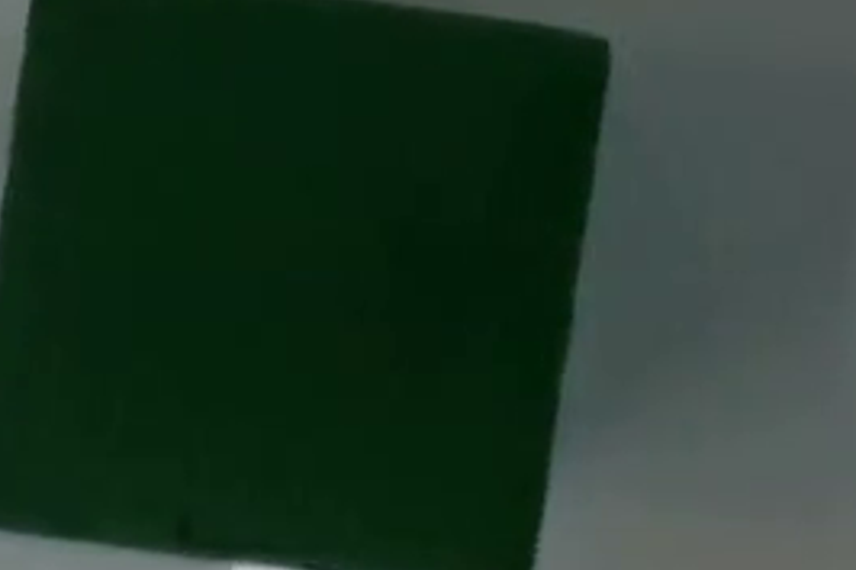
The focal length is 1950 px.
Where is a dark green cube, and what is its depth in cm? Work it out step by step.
Pixel: (297, 214)
Edges: (0, 237), (569, 321)
Size in the image = √((569 − 0)² + (321 − 237)²) = 575 px
Actual size ≈ 4.9 cm
Distance from the camera = focal length × actual size ÷ size in the image = 1950 × 4.9 ÷ 575 = 16.6 cm
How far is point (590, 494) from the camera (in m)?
0.217
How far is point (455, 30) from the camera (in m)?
0.167
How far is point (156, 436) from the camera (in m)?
0.166
